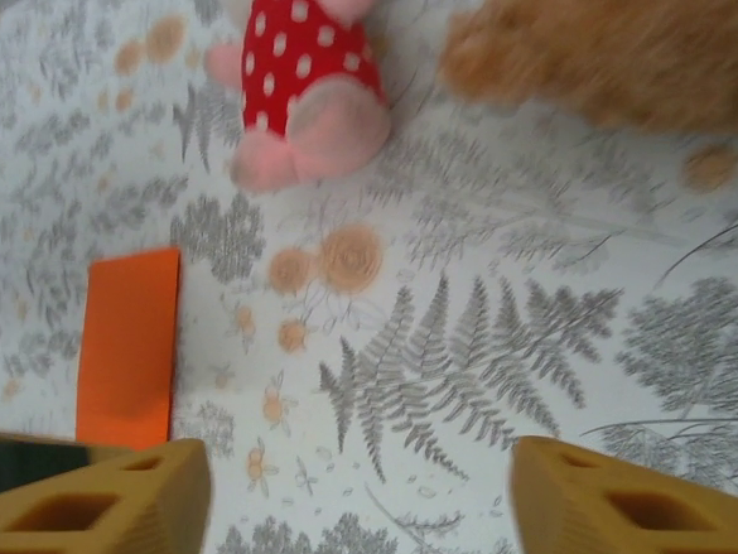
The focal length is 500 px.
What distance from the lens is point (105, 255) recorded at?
375mm

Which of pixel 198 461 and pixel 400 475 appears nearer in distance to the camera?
pixel 198 461

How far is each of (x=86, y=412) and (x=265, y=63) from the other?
278mm

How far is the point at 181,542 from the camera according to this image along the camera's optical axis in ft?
0.262

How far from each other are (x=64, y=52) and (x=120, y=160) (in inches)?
5.91

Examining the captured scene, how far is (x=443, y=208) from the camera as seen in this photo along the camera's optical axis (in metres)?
0.264

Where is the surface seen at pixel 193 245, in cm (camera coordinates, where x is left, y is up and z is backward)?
(12.0, 2.1, -33.6)

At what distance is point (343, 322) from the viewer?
0.278 m

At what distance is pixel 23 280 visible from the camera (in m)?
0.414

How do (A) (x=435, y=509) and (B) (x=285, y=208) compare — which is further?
(B) (x=285, y=208)

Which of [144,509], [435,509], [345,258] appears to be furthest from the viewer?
[345,258]

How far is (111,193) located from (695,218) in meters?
0.382

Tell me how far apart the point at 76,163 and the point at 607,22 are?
40.5 cm

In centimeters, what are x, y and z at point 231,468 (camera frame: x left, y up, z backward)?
(8.2, -11.5, -29.4)

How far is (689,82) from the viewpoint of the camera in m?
0.168

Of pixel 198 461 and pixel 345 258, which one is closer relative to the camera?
pixel 198 461

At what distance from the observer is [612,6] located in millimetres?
166

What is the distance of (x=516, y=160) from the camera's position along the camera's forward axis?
0.252 metres

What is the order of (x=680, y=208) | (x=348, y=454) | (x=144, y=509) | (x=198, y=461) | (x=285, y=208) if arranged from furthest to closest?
(x=285, y=208) > (x=348, y=454) > (x=680, y=208) > (x=198, y=461) > (x=144, y=509)

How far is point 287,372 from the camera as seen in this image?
0.946 ft

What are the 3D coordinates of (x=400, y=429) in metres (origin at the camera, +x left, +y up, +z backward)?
(-0.016, -0.078, -0.254)

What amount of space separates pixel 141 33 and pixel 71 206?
0.153 metres

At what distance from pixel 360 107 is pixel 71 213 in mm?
297
